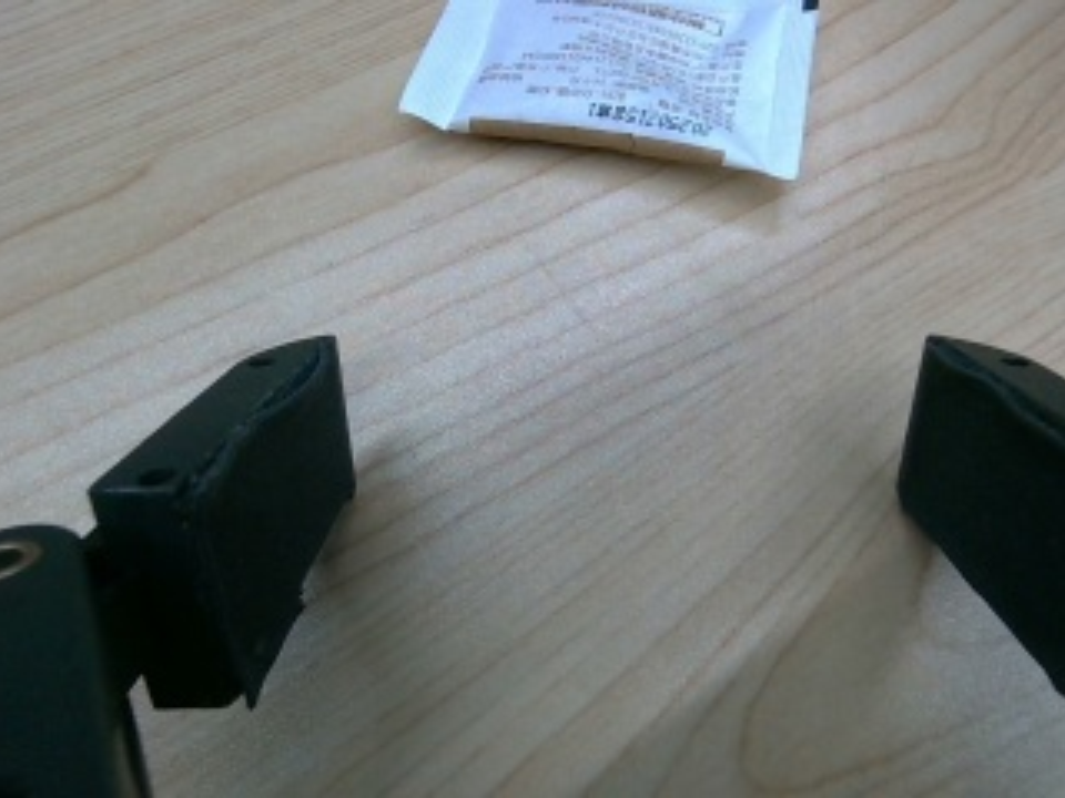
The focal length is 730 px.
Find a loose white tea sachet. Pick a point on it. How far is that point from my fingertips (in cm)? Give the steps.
Where the fingertips would meet: pixel (611, 368), depth ~ 10.8 cm
Loose white tea sachet: pixel (624, 81), depth ~ 12.5 cm
Forward = object depth - fingertip depth = 12.5 - 10.8 = 1.7 cm
Right of the fingertips ~ 0.3 cm
Down from the fingertips ~ -5.1 cm
Straight-line distance = sqrt(forward**2 + right**2 + down**2) = sqrt(1.7**2 + 0.3**2 + (-5.1)**2) = 5.4 cm
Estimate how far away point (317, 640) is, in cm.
9.4
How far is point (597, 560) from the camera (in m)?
0.10
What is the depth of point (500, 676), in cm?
9.3
